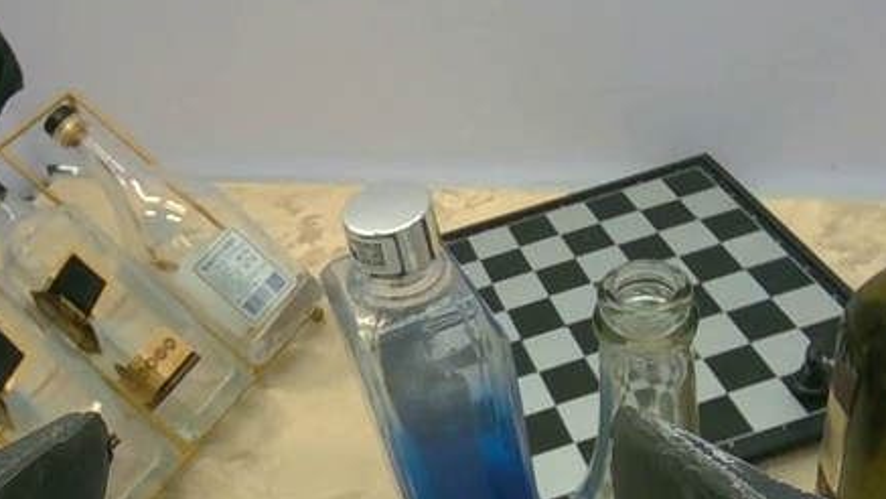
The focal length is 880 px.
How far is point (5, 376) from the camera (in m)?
0.593
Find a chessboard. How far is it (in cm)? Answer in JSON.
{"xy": [676, 216], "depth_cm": 73.2}
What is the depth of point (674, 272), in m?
0.279
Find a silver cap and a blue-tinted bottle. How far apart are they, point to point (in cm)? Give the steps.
Silver cap: pixel (390, 211), depth ≈ 31.9 cm
Blue-tinted bottle: pixel (430, 349), depth ≈ 33.1 cm
Difference in the image plane ≈ 5.3 cm
Depth difference = 33.1 - 31.9 = 1.2 cm
Total distance = √(difference in the image plane² + depth difference²) = √(5.3² + 1.2²) = 5.4 cm
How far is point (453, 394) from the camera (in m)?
0.343
